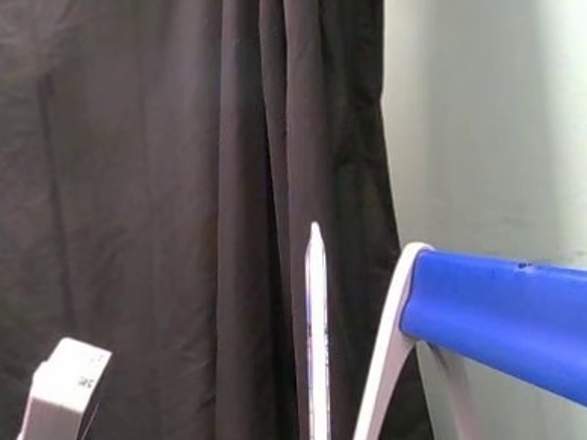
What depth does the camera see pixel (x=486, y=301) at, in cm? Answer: 39.4 centimetres.
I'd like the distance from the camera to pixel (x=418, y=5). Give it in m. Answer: 1.209 metres.
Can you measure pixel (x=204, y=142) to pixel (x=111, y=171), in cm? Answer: 20.5 centimetres.
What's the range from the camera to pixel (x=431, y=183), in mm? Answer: 1206 millimetres.
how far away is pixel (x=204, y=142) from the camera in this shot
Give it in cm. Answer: 111.4 centimetres.
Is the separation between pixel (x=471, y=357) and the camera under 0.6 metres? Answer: Yes.
